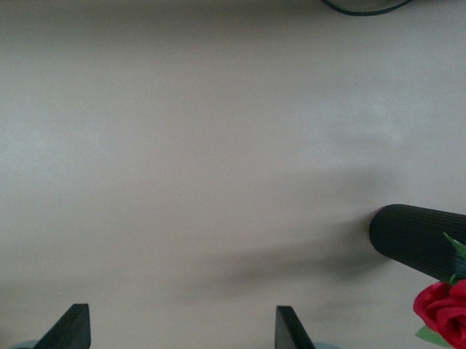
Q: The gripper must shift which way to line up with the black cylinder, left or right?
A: Right
